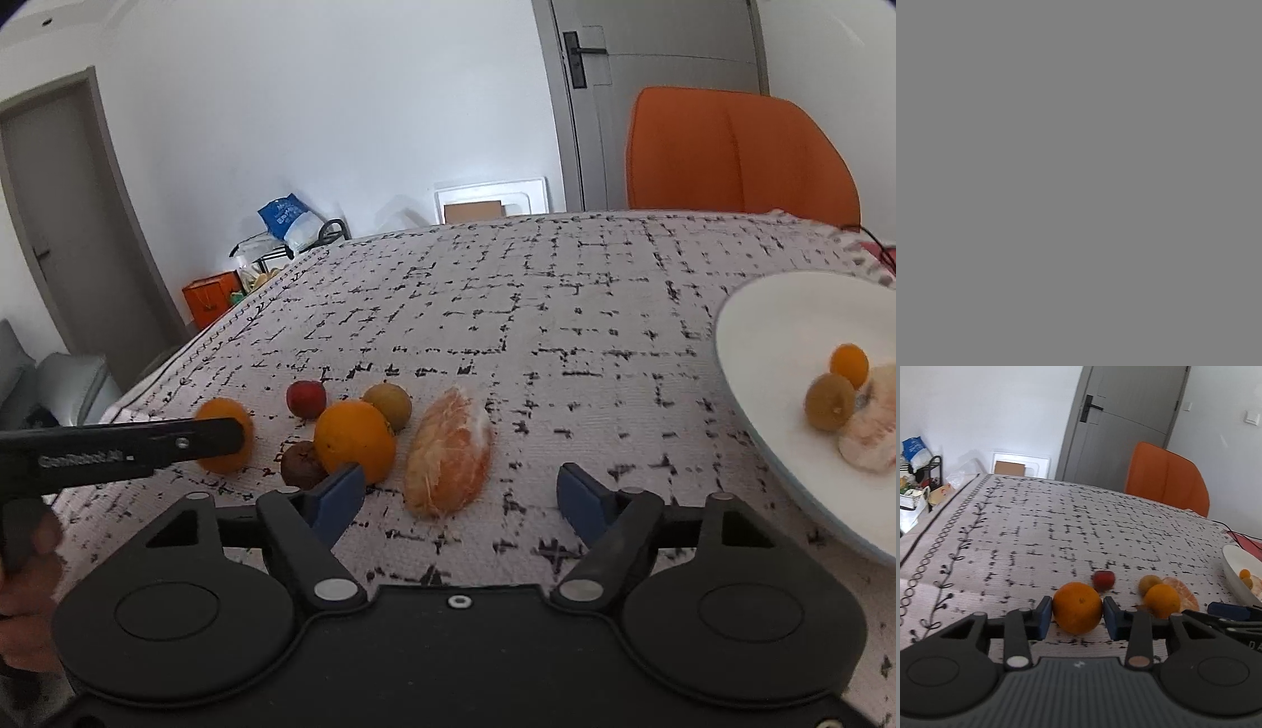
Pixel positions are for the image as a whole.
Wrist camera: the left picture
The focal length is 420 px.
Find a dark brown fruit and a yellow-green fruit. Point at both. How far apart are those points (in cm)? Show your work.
Dark brown fruit: pixel (303, 465), depth ≈ 17.7 cm
Yellow-green fruit: pixel (388, 404), depth ≈ 20.1 cm
Difference in the image plane ≈ 4.5 cm
Depth difference = 20.1 − 17.7 = 2.4 cm
Straight-line distance = √(difference in the image plane² + depth difference²) = √(4.5² + 2.4²) = 5.1 cm
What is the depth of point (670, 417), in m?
0.178
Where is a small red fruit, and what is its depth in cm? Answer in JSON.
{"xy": [305, 399], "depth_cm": 22.4}
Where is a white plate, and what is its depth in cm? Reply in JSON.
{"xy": [784, 348], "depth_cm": 17.4}
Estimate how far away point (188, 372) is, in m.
0.317
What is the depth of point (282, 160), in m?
1.696
